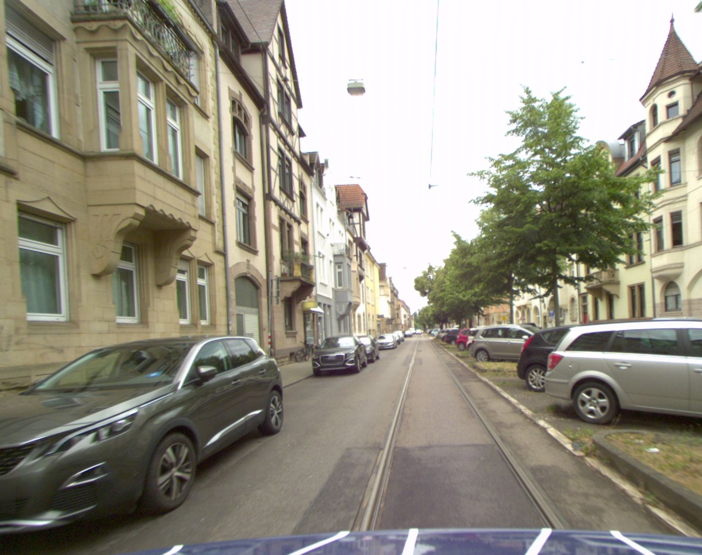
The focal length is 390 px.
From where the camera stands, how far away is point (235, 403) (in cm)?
513

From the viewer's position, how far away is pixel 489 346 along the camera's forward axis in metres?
14.8

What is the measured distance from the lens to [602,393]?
488cm

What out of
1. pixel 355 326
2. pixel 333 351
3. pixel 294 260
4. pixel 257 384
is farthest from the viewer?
pixel 355 326

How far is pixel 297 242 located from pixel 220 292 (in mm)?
8848

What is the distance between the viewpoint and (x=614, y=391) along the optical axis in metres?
4.72

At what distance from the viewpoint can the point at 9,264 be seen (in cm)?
778

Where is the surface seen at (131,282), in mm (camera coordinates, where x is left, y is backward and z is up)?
(5307, -10916, -223)

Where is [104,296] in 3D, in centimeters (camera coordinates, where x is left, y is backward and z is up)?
(525, -962, -51)

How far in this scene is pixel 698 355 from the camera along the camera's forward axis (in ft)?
13.5

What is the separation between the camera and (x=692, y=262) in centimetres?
1899

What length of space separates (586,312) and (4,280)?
123 ft

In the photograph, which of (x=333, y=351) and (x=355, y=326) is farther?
(x=355, y=326)

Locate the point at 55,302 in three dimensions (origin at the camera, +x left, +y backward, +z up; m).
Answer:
(5.69, -8.82, -0.58)

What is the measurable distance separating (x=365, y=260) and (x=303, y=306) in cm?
2828

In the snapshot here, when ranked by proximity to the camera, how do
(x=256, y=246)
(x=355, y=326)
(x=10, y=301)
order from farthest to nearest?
(x=355, y=326) > (x=256, y=246) > (x=10, y=301)

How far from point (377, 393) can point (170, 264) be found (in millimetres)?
6324

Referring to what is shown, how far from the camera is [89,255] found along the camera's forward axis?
9268mm

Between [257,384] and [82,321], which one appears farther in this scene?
[82,321]

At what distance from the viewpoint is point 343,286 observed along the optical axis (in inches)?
1363

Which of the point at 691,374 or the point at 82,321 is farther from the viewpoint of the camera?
the point at 82,321

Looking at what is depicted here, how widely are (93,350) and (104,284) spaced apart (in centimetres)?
147

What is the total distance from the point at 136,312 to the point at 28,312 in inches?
91.9
